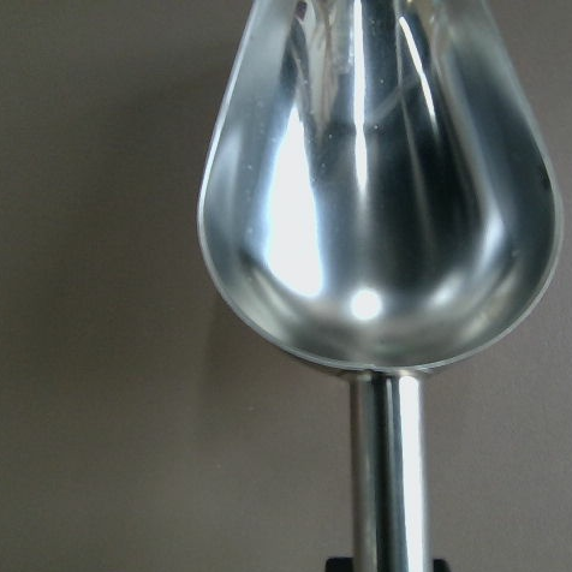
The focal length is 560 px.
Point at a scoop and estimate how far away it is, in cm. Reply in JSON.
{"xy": [381, 209], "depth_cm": 14.7}
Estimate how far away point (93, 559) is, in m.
0.20
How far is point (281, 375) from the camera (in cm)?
20.7
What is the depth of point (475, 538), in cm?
19.6
